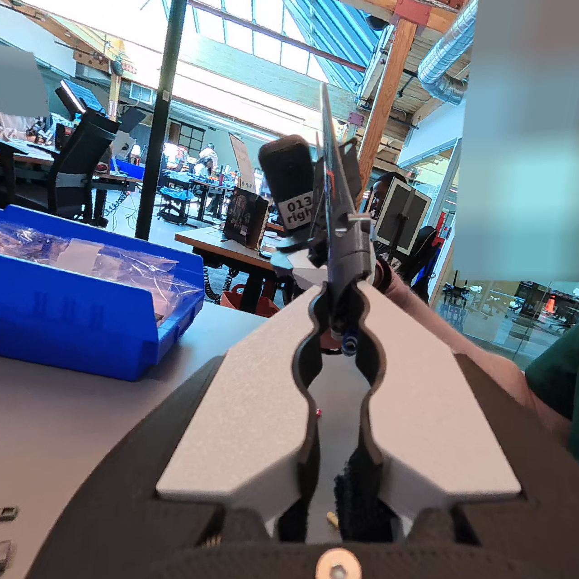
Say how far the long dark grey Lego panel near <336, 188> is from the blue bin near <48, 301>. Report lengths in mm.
322 mm
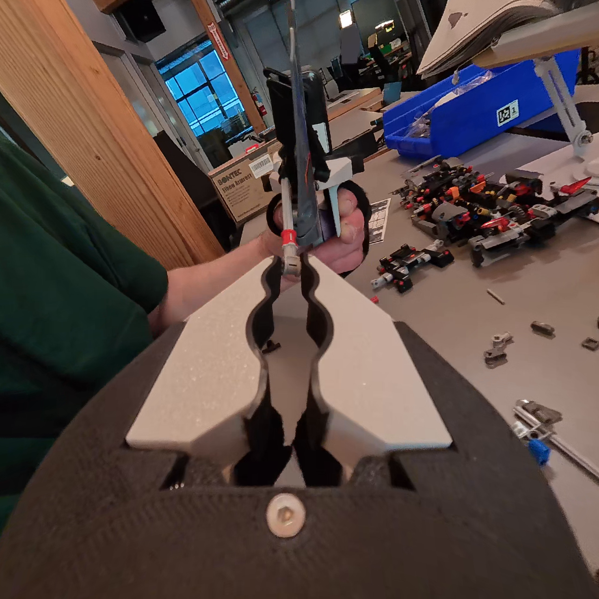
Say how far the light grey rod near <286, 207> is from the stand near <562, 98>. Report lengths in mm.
448 mm
